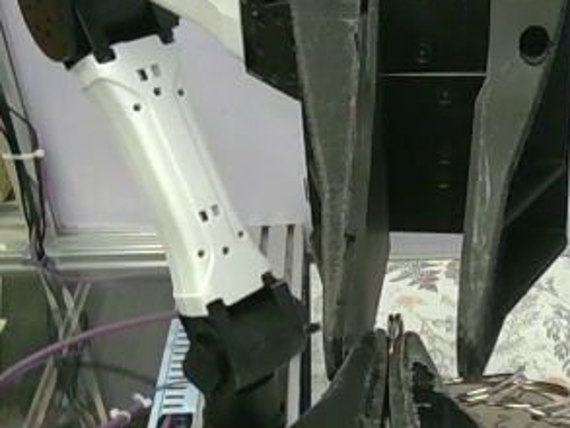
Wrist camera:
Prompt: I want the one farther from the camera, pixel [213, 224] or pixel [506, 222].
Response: pixel [213, 224]

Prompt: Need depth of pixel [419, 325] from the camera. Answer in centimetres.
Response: 75.8

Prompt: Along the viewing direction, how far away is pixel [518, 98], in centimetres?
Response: 17.5

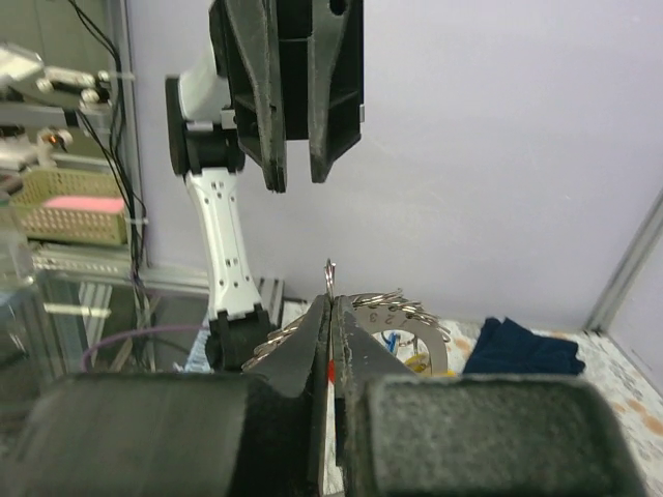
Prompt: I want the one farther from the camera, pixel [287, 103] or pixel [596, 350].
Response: pixel [596, 350]

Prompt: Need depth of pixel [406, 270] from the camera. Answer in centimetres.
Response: 86.9

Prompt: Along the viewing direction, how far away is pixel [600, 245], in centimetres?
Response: 84.6

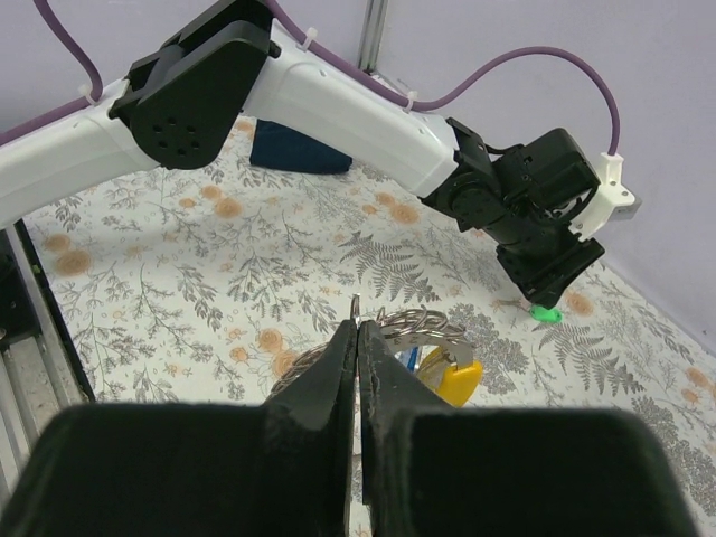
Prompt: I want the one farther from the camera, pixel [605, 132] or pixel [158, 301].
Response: pixel [605, 132]

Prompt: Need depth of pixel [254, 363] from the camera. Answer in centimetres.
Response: 48.5

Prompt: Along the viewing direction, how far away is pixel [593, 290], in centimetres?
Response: 66.1

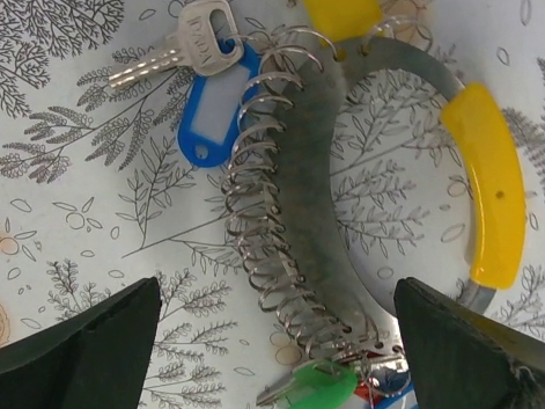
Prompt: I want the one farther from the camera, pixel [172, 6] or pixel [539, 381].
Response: pixel [172, 6]

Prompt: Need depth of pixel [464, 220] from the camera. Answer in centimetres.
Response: 17.9

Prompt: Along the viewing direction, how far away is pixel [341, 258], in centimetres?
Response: 18.3

